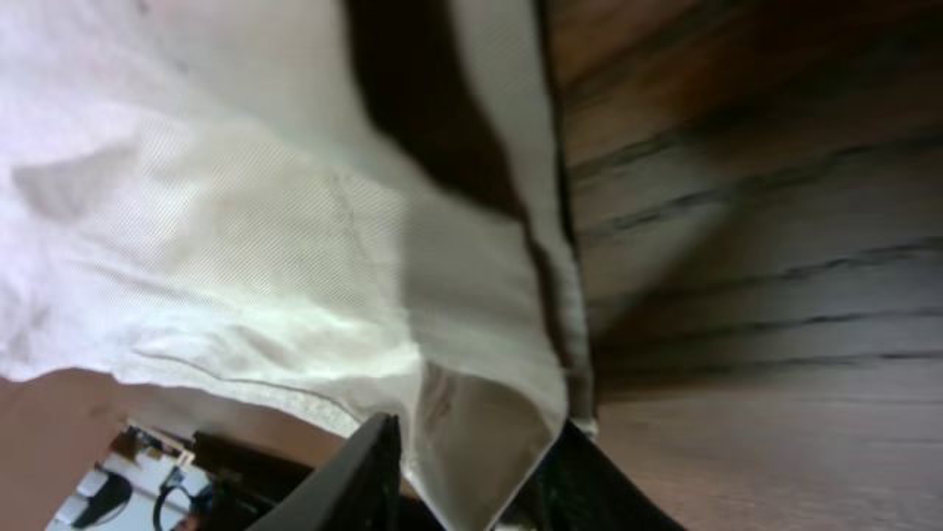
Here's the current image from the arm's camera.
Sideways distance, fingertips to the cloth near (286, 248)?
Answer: My estimate is 34 mm left.
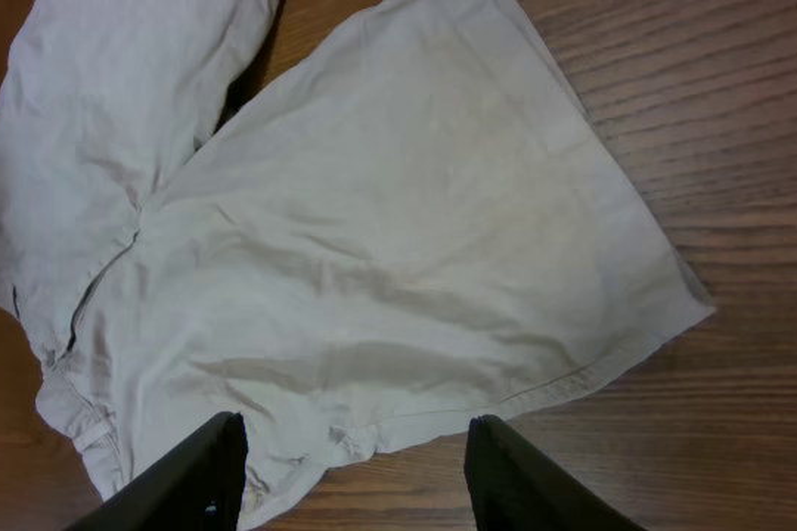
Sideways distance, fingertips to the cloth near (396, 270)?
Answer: My estimate is 26 mm right.
